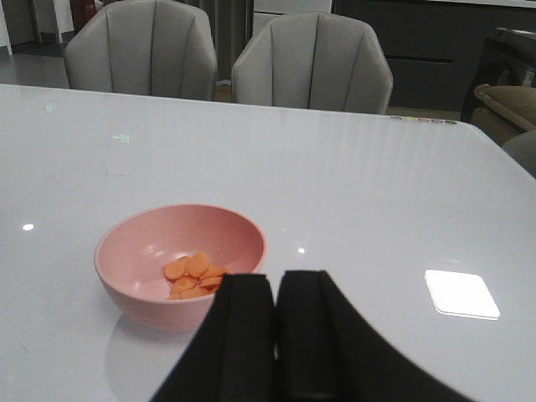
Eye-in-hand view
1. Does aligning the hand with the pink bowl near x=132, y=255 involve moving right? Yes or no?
No.
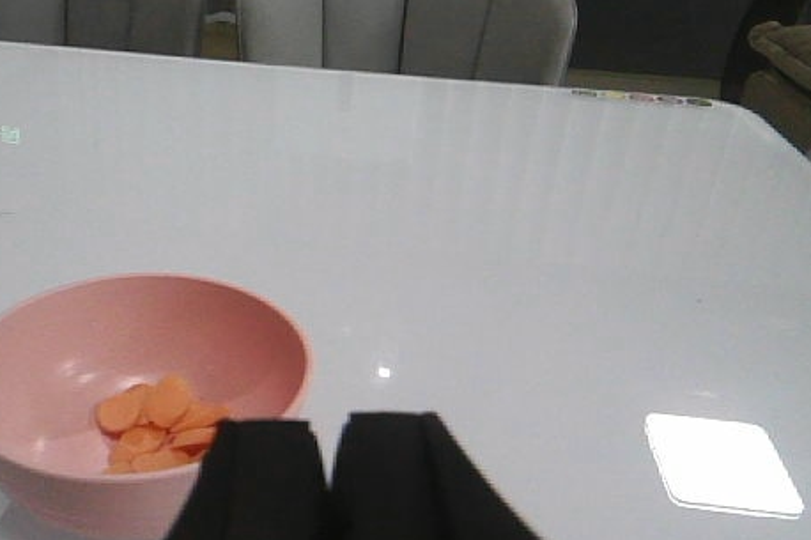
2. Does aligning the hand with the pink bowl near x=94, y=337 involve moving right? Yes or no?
No.
